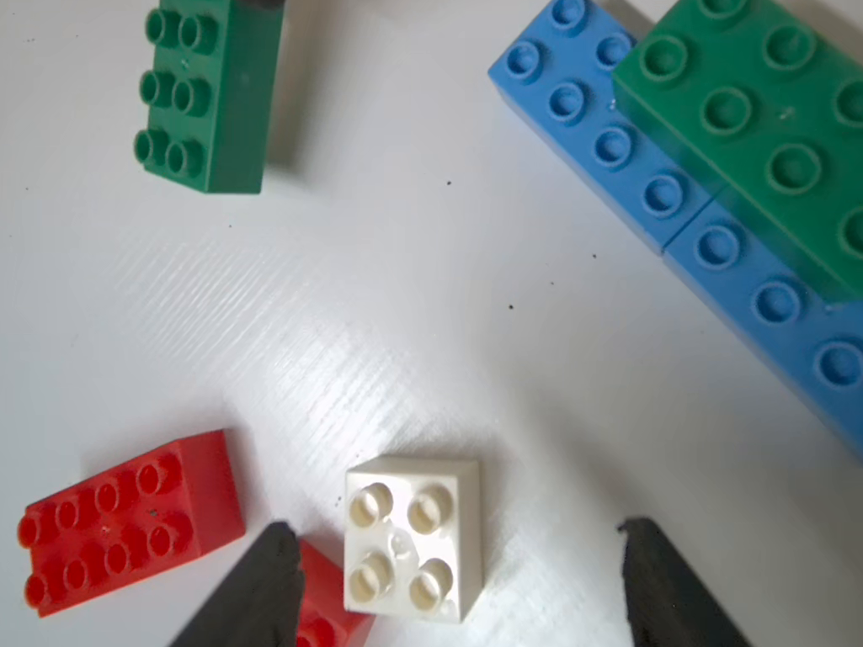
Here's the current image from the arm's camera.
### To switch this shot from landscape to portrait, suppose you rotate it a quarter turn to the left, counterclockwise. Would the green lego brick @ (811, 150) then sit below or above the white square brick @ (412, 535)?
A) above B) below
A

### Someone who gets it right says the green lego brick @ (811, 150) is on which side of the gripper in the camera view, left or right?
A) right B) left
A

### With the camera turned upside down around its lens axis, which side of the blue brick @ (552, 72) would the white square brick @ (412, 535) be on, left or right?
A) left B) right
B

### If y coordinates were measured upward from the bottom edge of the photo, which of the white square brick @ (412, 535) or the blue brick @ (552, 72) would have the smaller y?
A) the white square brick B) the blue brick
A

